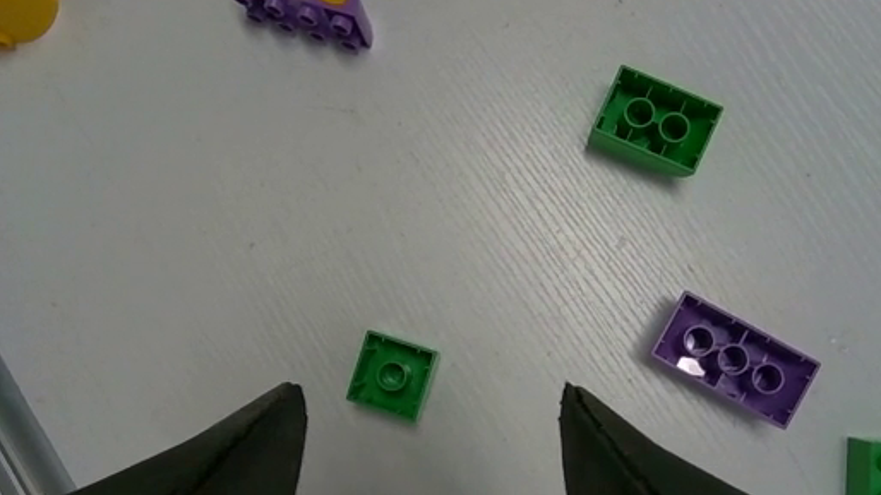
Relative to the purple brick seen at (734, 358), which way, right or left in the camera view, is the gripper's sideways misalignment? -> left
If the purple brick seen at (734, 358) were spun around to face directly away from the small green brick seen at (393, 377), which side of the picture would it be facing, right or left? -> right
